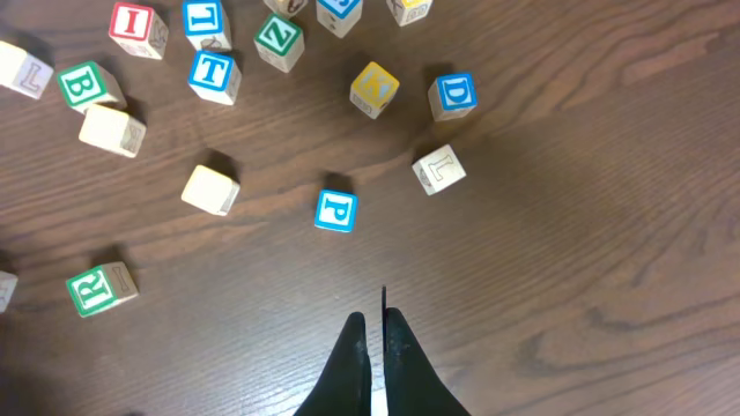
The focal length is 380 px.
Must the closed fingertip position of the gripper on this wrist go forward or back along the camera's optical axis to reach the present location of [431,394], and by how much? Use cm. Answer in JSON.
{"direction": "back", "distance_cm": 3.7}

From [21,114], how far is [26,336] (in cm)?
18.3

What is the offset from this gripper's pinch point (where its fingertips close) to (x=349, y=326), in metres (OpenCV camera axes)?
(-0.004, -0.008, -0.011)

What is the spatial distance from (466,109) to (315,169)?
142 millimetres

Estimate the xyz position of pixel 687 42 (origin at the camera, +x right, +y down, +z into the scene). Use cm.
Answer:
(33.4, -17.1, 38.7)

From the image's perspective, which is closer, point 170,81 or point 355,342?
point 355,342

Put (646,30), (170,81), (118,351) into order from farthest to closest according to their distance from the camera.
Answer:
1. (646,30)
2. (170,81)
3. (118,351)

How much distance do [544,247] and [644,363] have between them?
14.3 centimetres

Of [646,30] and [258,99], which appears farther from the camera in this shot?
[646,30]

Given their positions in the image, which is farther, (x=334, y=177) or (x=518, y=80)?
(x=518, y=80)

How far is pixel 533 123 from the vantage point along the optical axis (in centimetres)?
36.0

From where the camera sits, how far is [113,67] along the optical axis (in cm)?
32.5

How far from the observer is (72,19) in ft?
1.067

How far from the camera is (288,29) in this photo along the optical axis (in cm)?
31.1

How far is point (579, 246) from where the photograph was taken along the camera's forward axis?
1.154ft

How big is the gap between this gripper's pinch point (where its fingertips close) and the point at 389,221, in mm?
243

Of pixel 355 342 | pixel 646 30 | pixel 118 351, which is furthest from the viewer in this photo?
pixel 646 30

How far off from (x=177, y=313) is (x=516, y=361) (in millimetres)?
297

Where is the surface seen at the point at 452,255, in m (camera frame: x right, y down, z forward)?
(0.078, 0.045, 0.339)

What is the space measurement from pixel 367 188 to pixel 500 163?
0.128m

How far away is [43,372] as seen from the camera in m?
0.296

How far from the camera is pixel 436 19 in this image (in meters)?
0.361

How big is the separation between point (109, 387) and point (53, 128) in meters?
0.220

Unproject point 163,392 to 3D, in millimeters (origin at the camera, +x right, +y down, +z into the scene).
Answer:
(-166, 152, 303)

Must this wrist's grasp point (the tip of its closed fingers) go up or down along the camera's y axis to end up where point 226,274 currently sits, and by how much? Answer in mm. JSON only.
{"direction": "down", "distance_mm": 23}

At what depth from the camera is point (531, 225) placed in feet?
1.146

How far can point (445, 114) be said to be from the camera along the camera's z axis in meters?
0.330
